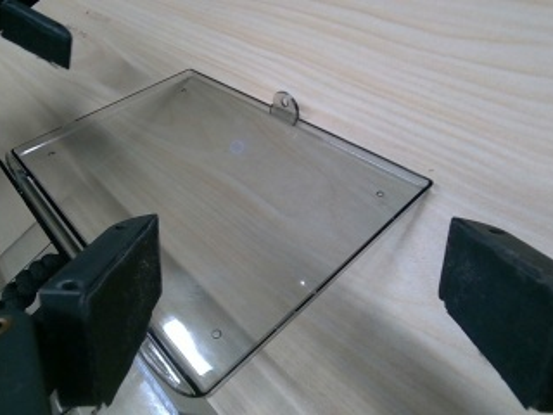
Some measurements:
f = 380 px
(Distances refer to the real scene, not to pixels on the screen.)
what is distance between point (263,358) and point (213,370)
roughly 2.2 cm
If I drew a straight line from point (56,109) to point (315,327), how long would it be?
roughly 27.2 cm
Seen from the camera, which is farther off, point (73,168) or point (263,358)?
point (73,168)
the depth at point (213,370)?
roughly 15.2 cm
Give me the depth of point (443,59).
roughly 20.1 cm
